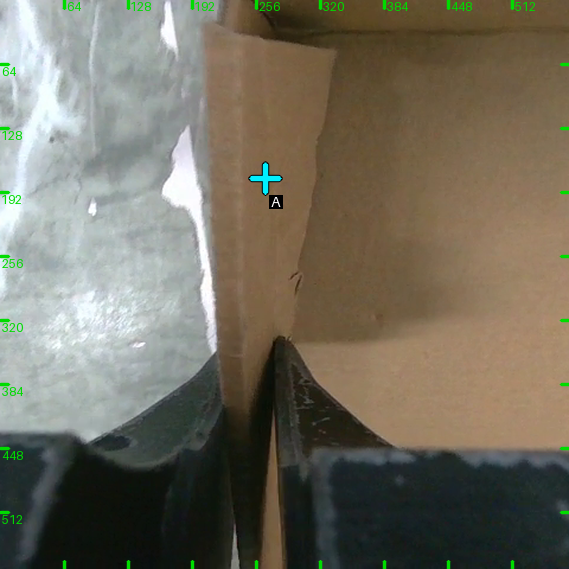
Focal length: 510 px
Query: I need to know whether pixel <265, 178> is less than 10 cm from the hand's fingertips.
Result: yes
